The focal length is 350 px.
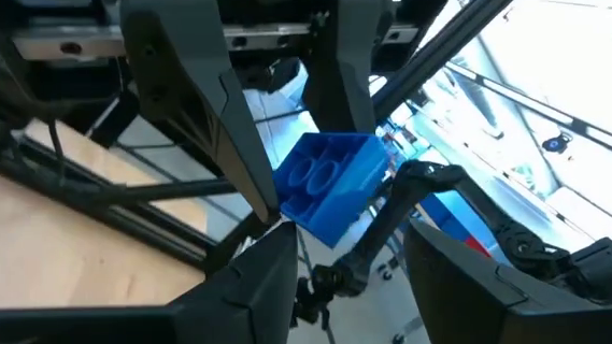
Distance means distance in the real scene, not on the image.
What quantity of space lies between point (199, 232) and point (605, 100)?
393.3 cm

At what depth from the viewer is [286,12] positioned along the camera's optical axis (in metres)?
0.148

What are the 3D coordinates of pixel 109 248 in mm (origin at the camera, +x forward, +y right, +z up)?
(491, -273, -107)

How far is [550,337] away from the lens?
46 millimetres

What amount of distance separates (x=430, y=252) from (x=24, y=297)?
442 millimetres

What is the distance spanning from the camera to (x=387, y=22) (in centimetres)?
14.8

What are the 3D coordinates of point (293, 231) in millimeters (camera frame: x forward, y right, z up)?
(98, -4, -17)

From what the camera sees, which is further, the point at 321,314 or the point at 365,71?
the point at 321,314

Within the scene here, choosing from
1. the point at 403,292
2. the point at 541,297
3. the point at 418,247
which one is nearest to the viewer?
the point at 541,297

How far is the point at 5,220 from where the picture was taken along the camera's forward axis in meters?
0.409

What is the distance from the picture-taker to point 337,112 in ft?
0.462

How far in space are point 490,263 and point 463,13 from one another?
51.3 cm

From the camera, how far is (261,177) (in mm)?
112

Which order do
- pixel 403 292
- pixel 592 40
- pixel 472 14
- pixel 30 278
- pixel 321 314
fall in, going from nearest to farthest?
1. pixel 30 278
2. pixel 472 14
3. pixel 321 314
4. pixel 592 40
5. pixel 403 292

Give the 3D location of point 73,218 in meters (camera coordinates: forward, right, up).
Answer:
(0.480, -0.315, -0.063)

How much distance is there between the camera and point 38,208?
45.1cm

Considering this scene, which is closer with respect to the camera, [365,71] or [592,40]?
[365,71]

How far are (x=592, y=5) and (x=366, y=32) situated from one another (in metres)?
3.707

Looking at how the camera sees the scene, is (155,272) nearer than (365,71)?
No

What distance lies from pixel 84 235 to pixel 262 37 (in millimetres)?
454

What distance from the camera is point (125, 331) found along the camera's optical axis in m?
0.037

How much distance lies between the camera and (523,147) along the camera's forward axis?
4.695 meters

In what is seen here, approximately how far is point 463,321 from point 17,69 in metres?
0.154
